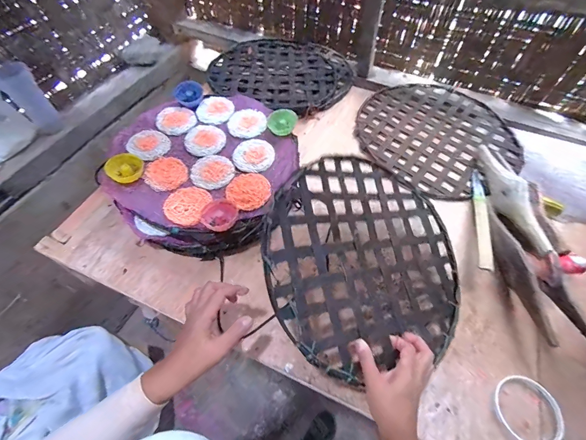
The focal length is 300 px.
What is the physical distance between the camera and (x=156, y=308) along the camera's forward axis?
509mm

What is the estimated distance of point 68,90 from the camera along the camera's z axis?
947 millimetres

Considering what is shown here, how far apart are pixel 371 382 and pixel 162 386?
0.25 meters

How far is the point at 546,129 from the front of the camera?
794 millimetres

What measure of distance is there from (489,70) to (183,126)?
847 millimetres

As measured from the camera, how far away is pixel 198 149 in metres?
0.61

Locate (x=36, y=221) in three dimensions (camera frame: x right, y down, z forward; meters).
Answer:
(-0.708, 0.005, 0.835)

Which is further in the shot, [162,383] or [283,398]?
[283,398]

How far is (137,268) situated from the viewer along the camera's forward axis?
0.54 metres

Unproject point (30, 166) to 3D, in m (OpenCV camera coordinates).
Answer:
(-0.697, -0.143, 0.802)

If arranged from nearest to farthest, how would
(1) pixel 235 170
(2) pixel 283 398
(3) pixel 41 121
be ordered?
1. (1) pixel 235 170
2. (3) pixel 41 121
3. (2) pixel 283 398

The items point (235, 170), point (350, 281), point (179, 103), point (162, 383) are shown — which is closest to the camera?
point (162, 383)

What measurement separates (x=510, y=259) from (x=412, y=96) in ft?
1.68

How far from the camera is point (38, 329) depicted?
105.8 cm

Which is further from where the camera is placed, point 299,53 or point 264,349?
point 299,53

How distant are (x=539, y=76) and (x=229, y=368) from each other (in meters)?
1.48

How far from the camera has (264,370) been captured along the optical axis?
4.331 ft

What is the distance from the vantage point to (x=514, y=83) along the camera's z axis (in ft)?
2.77

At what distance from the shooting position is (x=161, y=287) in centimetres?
51.9

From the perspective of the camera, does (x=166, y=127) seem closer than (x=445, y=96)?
Yes

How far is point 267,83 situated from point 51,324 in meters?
1.13

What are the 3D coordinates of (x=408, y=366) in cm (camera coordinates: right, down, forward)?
(14.7, 18.6, 38.5)

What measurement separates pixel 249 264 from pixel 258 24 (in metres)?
0.88
